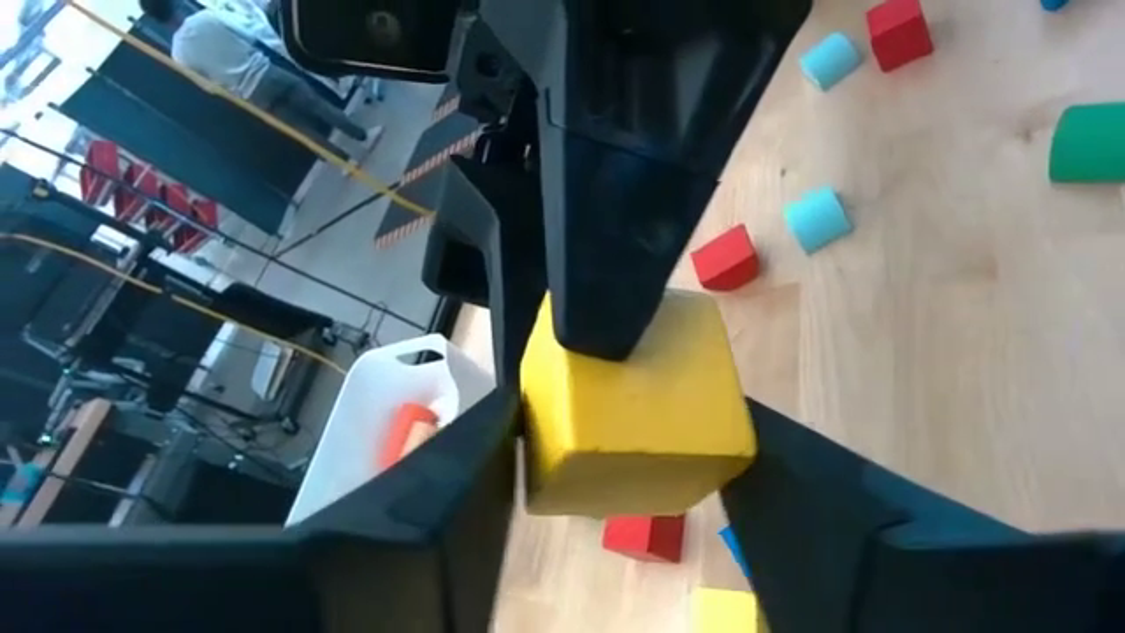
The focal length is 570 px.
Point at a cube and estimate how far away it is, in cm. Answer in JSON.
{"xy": [642, 537], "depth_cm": 28.5}
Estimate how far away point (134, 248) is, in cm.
258.8
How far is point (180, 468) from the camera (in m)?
2.087
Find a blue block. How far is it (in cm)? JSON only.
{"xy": [830, 60], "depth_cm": 38.5}
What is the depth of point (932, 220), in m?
0.297
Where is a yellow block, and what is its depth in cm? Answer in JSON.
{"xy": [638, 445], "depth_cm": 8.1}
